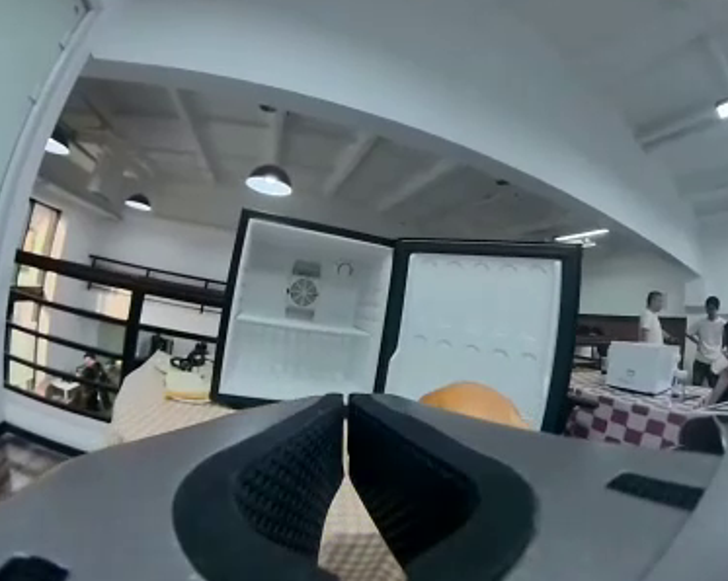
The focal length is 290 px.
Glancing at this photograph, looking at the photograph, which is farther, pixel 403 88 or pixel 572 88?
pixel 572 88

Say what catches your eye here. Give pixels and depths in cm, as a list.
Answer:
- small fridge (307, 328): 80.0 cm

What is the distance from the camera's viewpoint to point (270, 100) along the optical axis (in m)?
1.570

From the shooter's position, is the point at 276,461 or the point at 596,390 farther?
the point at 596,390

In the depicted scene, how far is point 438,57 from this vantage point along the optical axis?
1705mm

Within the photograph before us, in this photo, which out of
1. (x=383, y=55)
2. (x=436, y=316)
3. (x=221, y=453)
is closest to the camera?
(x=221, y=453)

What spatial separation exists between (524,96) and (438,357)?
243.0cm

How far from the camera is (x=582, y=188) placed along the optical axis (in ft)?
7.407

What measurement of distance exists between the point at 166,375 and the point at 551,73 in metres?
3.437

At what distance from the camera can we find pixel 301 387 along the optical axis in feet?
2.561

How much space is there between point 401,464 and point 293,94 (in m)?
1.921

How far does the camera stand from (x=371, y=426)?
0.100 meters

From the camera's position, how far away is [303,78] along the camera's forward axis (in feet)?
4.887

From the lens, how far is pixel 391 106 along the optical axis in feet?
5.452

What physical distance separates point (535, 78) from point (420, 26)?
113.9 cm

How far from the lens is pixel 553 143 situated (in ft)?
6.857

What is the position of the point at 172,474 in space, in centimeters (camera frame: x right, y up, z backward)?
(-4.2, -4.4, -5.5)

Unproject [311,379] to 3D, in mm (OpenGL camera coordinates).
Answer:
(-145, -252, -816)
